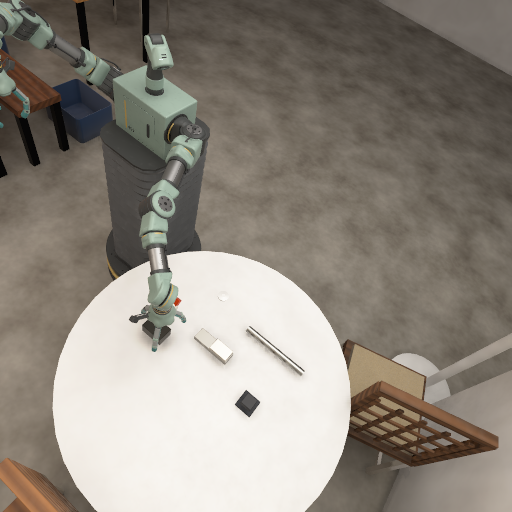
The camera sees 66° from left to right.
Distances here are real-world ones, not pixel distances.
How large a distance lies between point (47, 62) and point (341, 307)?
10.577 feet

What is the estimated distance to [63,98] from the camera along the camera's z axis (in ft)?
9.966

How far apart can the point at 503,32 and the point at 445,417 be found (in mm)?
5903

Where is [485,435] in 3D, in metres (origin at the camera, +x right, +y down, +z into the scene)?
(0.785, 0.614, 1.333)

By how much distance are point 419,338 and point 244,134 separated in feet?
7.169

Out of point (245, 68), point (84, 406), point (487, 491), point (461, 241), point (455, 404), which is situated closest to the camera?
point (84, 406)

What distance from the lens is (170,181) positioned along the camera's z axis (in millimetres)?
1279

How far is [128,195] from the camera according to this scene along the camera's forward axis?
169.7 cm

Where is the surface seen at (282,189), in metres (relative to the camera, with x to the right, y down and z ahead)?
(0.215, -0.540, 3.167)

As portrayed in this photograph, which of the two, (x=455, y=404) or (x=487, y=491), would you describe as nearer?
(x=487, y=491)

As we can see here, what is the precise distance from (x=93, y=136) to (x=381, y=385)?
2716 millimetres

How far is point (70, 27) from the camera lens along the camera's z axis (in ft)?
12.300

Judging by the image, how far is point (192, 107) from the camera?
4.846 ft

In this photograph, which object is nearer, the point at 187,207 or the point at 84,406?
the point at 84,406

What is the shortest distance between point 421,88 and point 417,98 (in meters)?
0.266

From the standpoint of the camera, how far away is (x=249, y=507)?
49.43 inches

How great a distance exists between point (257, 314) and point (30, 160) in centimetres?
210.2

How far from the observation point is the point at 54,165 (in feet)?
9.124

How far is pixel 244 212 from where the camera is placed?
2938mm

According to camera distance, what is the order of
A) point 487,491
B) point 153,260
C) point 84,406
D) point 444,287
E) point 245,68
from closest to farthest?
point 153,260, point 84,406, point 487,491, point 444,287, point 245,68

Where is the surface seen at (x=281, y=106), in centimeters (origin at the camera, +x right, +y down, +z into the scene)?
(24.9, -146.0, 380.7)

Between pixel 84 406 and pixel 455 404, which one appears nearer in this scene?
pixel 84 406

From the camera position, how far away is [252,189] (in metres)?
3.091
